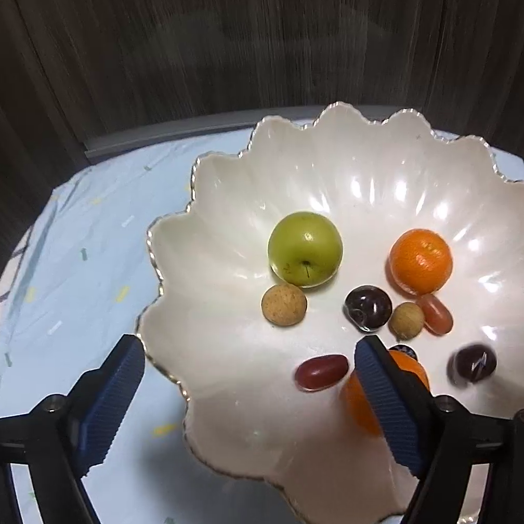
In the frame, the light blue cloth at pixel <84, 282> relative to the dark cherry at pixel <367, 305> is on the left.
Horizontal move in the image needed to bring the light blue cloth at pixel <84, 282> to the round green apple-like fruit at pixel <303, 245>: right.
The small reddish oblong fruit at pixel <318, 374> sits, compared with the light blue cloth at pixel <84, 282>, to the right in the photo.
